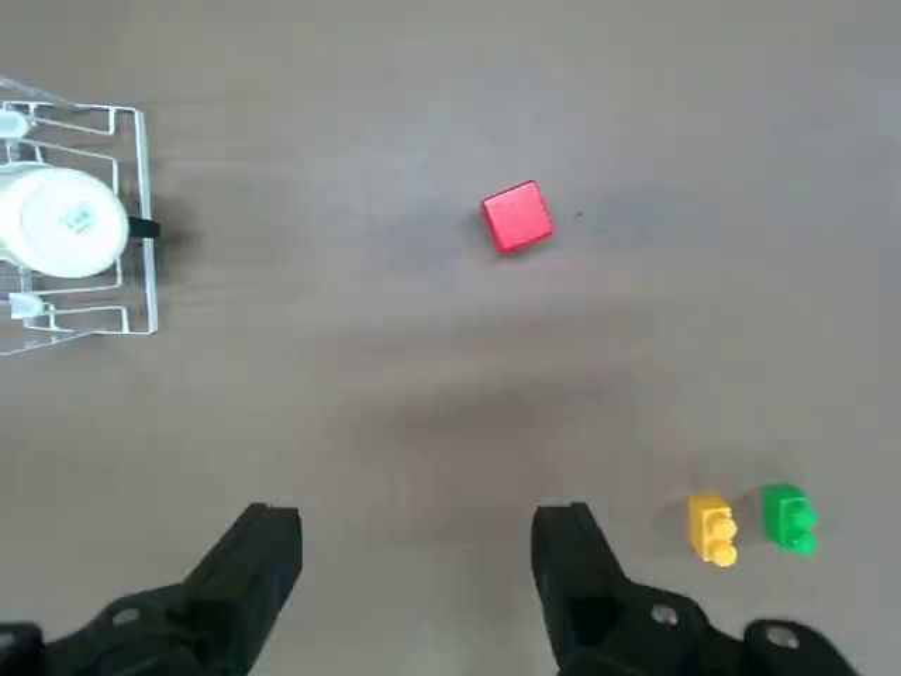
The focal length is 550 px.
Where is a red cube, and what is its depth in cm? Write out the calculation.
Pixel: (517, 218)
Edges: (488, 230), (547, 206)
Span in the image = sqrt((547 - 488)^2 + (230 - 206)^2) = 64 px
True span ≈ 5.3 cm
Depth = focal length * true span / span in the image = 550 * 5.3 / 64 = 45.5 cm
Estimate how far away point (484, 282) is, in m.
0.58
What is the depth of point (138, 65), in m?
0.54
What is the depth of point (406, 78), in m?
0.54
